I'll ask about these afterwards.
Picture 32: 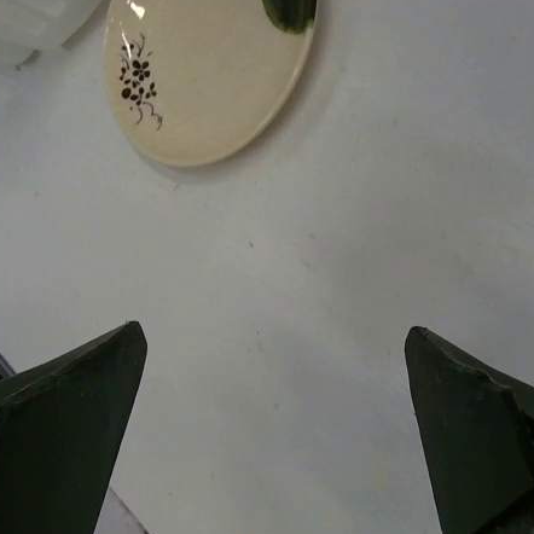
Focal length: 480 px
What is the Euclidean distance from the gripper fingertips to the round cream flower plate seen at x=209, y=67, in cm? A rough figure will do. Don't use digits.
Twenty centimetres
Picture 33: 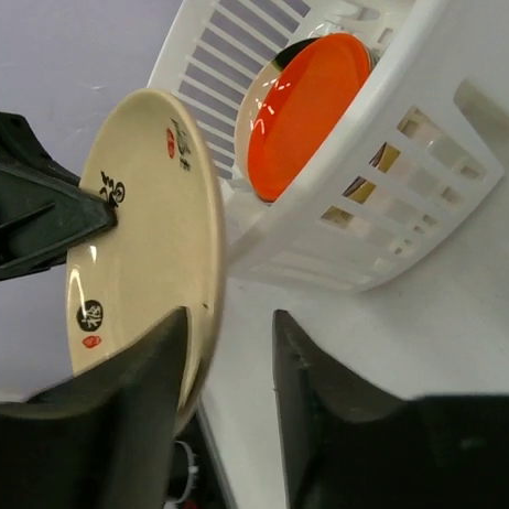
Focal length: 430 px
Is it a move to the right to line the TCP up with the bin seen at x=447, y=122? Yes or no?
Yes
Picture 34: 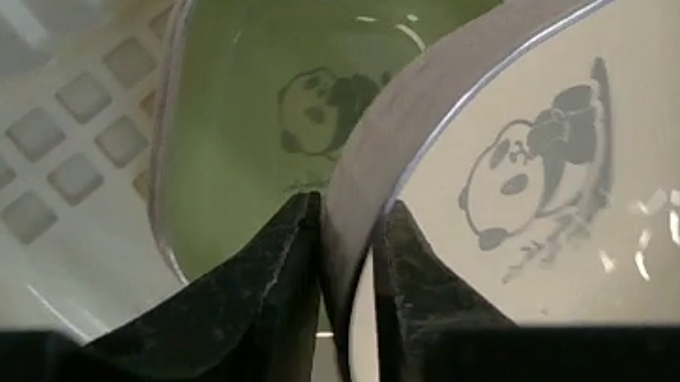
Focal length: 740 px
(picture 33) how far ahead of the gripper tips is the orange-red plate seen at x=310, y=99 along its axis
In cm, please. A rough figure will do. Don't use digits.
Twenty-eight centimetres
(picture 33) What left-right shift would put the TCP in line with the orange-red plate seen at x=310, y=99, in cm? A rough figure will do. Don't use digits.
Six centimetres to the right
